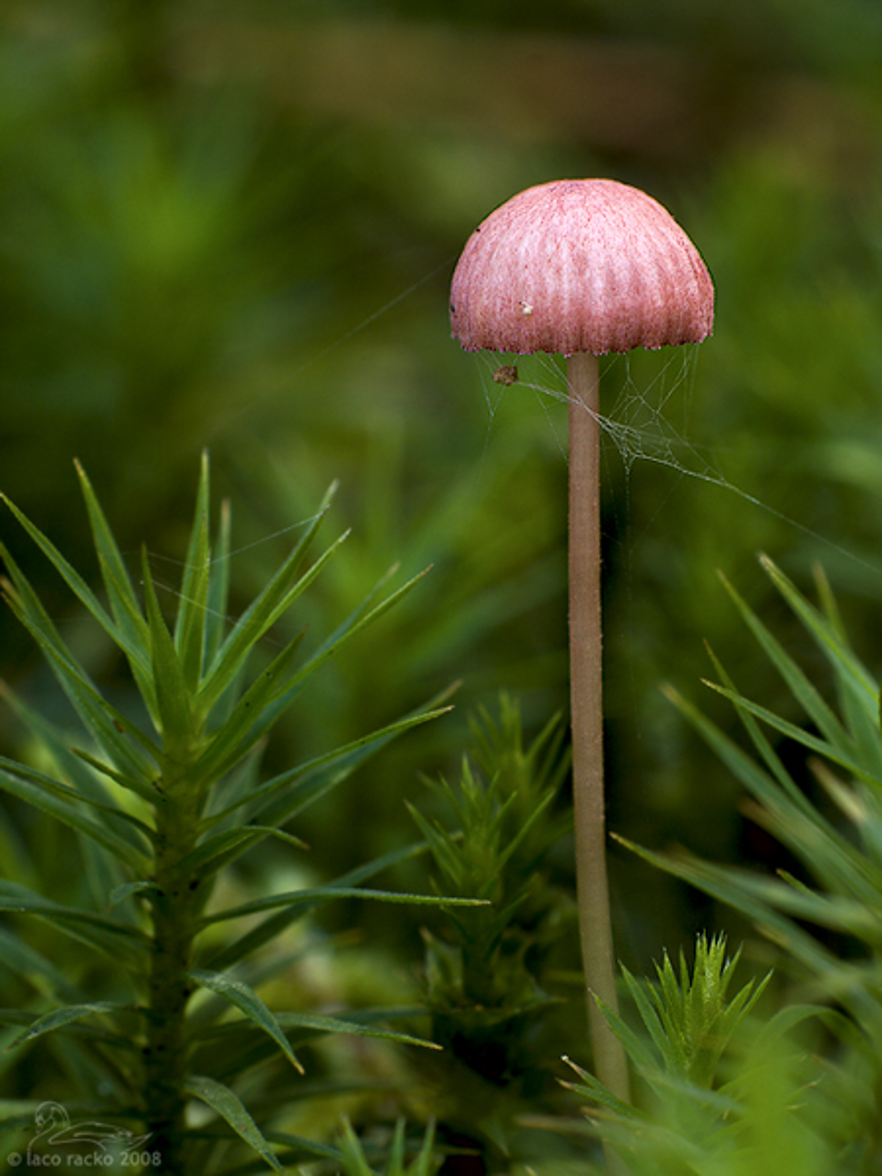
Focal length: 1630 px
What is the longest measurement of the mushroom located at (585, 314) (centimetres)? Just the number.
4.9

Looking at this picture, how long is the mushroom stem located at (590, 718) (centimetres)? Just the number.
4.2

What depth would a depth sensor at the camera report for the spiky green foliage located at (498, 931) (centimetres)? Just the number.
9.2

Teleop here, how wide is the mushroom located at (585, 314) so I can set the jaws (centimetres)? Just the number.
1.3

